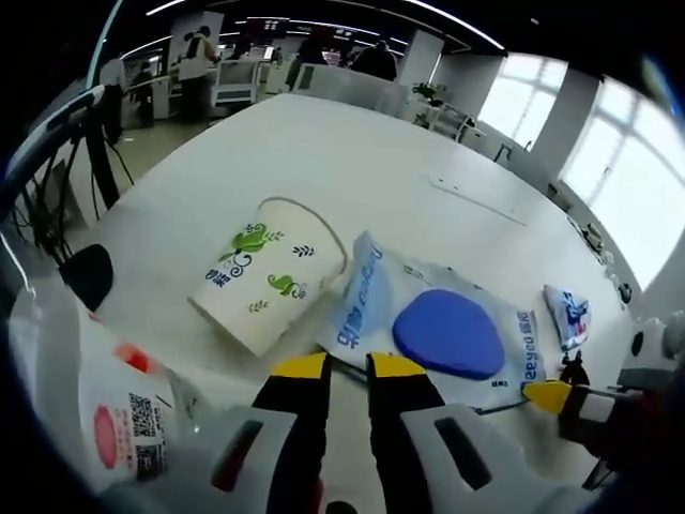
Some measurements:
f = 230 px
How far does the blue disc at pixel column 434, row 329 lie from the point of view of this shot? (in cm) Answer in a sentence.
The estimated depth of the blue disc at pixel column 434, row 329 from the camera is 15.5 cm.
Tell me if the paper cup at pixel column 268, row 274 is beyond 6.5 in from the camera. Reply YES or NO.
NO
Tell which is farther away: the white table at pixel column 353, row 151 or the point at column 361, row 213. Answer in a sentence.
Ranking the white table at pixel column 353, row 151 and the point at column 361, row 213 by depth, the farther comes out as the white table at pixel column 353, row 151.
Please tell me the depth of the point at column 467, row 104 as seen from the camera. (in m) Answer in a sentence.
The camera is separated from the point at column 467, row 104 by 3.542 m.
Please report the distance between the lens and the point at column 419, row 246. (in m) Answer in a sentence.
Seen from the camera, the point at column 419, row 246 lies at a depth of 0.238 m.
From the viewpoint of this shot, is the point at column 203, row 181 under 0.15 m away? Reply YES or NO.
NO
